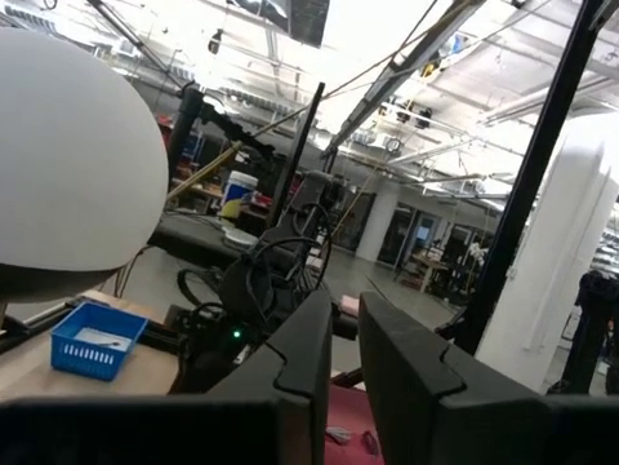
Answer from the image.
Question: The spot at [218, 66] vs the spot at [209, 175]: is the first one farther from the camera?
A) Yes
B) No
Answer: A

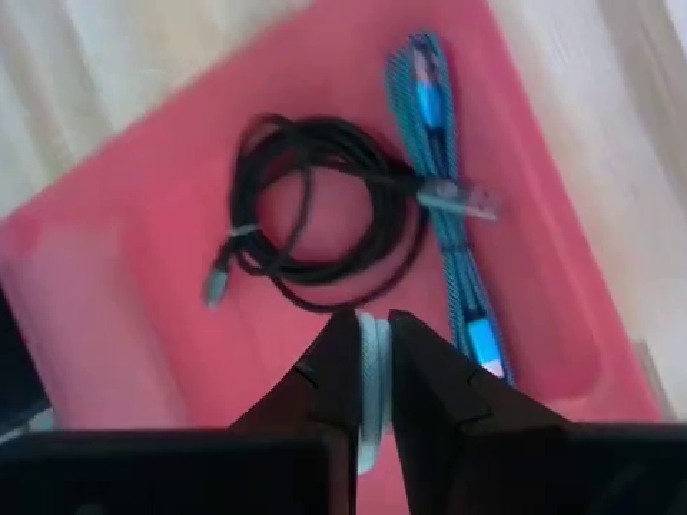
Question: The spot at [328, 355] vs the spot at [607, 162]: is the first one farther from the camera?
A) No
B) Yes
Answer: A

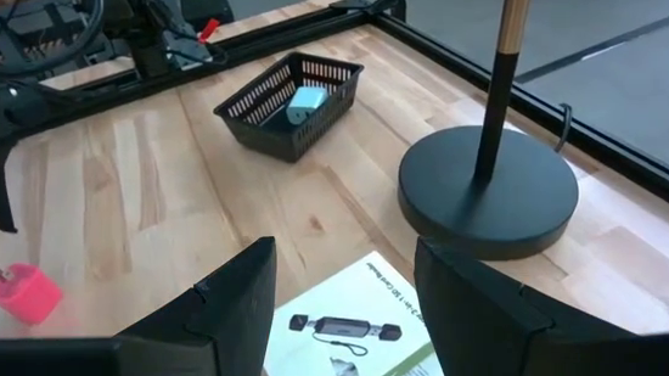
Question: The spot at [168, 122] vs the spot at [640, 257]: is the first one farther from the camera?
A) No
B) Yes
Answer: B

